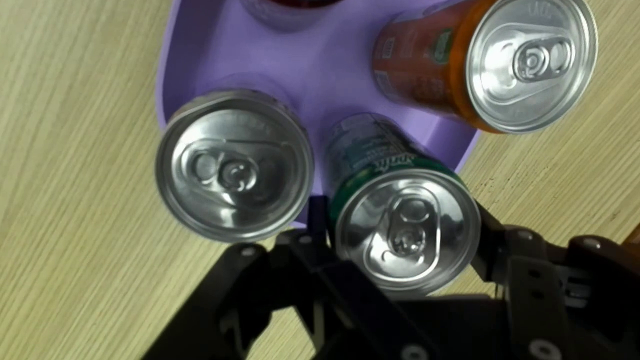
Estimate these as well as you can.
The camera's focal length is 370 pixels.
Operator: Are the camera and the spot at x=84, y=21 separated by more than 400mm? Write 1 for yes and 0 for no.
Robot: 0
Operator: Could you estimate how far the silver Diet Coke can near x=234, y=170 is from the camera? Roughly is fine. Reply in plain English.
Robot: In camera coordinates, the silver Diet Coke can near x=234, y=170 has a depth of 124mm.
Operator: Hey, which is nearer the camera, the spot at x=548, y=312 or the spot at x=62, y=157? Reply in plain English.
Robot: Of the two, the spot at x=548, y=312 and the spot at x=62, y=157, the one nearest the camera is the spot at x=548, y=312.
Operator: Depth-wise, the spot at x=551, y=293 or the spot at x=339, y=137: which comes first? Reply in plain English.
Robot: Weighing the spot at x=551, y=293 against the spot at x=339, y=137 for camera distance, the nearer is the spot at x=551, y=293.
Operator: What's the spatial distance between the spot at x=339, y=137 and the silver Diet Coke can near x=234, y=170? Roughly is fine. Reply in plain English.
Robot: Going straight from the spot at x=339, y=137 to the silver Diet Coke can near x=234, y=170 covers 70mm.
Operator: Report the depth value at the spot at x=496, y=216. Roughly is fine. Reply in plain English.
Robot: The distance between the camera and the spot at x=496, y=216 comes out to 286mm.
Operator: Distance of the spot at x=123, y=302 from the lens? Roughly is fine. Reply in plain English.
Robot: The spot at x=123, y=302 appears at a camera distance of 256mm.
